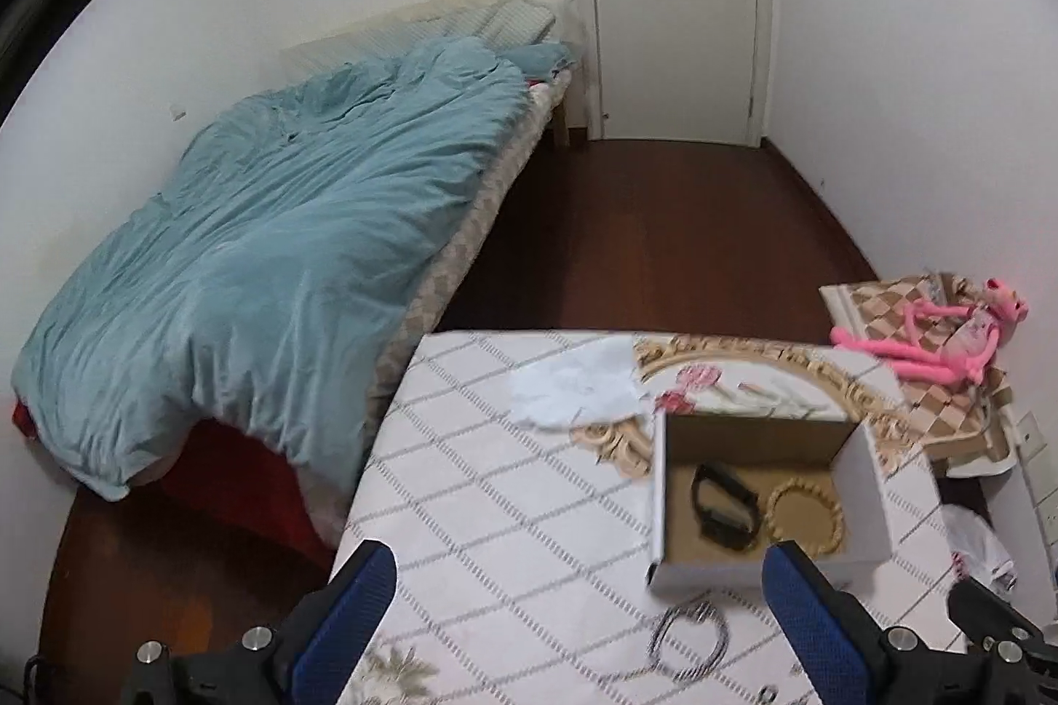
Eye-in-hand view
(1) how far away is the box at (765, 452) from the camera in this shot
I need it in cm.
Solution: 35.3 cm
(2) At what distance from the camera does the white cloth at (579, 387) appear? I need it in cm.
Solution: 42.4 cm
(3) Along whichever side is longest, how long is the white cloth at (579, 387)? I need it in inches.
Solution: 4.8 in
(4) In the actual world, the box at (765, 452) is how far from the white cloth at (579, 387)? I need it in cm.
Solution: 18.1 cm
